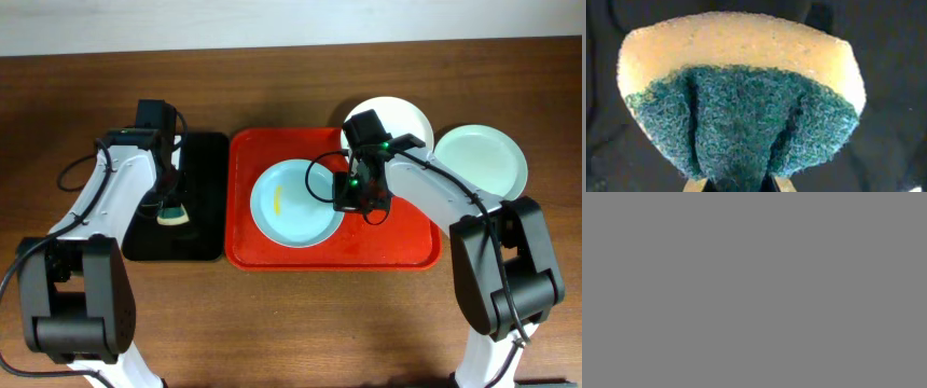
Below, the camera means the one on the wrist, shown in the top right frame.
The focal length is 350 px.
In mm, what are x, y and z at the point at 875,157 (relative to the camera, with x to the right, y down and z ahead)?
(50, 26, 151)

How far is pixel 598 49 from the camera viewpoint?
135 mm

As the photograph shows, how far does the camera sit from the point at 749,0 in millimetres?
126

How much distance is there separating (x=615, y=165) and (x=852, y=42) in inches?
4.60

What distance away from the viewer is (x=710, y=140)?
0.256 ft

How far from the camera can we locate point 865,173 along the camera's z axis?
0.154 metres

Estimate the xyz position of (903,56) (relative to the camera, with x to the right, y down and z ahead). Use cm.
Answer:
(5.6, -1.5, 13.3)

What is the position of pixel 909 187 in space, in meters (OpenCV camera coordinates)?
(0.066, 0.039, 0.156)

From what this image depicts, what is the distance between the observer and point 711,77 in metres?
0.074

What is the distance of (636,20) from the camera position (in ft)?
0.428

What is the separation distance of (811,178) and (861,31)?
0.224 ft

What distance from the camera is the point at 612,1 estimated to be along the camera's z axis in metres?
0.128

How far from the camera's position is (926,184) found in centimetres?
15.5

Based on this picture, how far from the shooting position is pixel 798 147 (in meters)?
0.084
